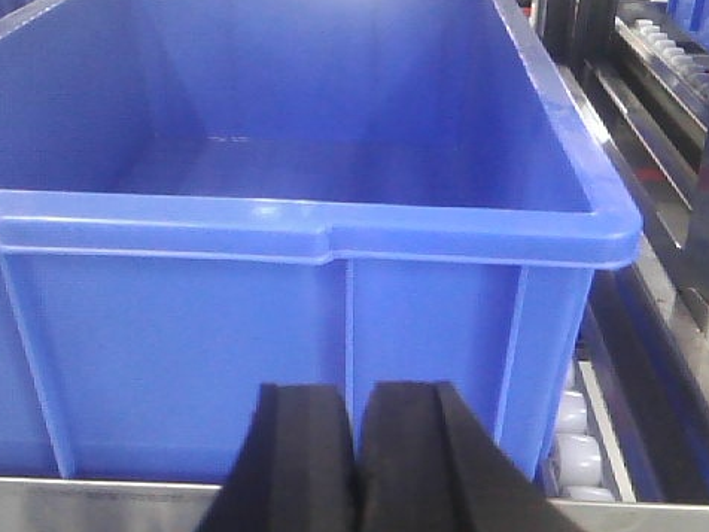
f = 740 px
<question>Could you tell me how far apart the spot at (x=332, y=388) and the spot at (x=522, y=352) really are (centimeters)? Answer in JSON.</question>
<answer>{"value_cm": 21.2}</answer>
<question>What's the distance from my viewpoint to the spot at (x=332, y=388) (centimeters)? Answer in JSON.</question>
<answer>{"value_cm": 10.9}</answer>
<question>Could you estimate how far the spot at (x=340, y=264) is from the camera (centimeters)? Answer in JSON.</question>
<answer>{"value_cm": 28.5}</answer>
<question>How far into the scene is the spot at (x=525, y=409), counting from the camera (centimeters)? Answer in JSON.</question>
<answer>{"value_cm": 32.5}</answer>
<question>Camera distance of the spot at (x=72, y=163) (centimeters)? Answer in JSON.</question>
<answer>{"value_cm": 55.2}</answer>
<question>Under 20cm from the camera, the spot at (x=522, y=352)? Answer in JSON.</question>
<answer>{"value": false}</answer>
